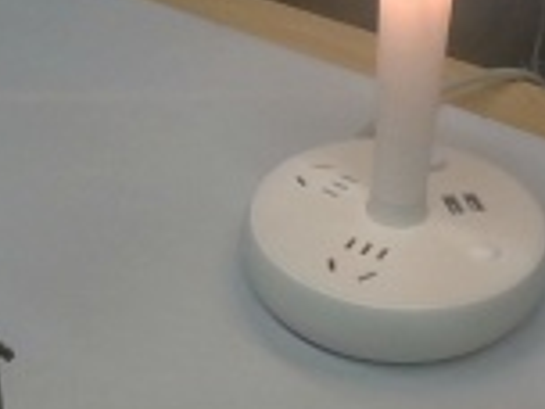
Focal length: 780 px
1. So how far is the spot at 26,188 from the spot at 80,1? Report lengths in centimetres. Round it.
25
2. Range to the spot at 346,353? Report lengths in centimetres. Round it.
27
3. How far away does the spot at 539,281 sit from the point where this was shot? Report lengths in centimetres. Round it.
28
4. is the camera less than 89 cm away from the spot at 95,113
yes
5. I wonder if the spot at 288,138 is further away from the camera than the spot at 80,1.
no
6. Determine the distance from the spot at 95,113 to the spot at 288,138. Report lengths in centimetres. Round it.
11
